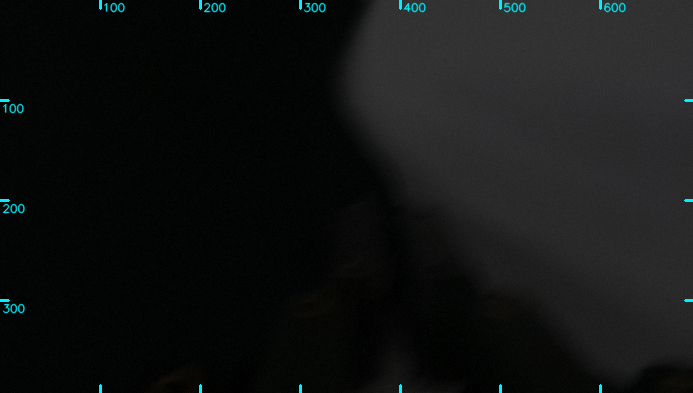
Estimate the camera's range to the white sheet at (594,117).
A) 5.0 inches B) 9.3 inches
A
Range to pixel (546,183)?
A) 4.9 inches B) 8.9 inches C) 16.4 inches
A
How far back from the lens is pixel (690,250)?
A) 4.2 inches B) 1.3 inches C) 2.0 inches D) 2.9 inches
A
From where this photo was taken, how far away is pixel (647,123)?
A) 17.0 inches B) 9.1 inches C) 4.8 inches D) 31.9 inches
C
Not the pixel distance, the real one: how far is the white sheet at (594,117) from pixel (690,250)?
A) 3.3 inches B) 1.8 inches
B
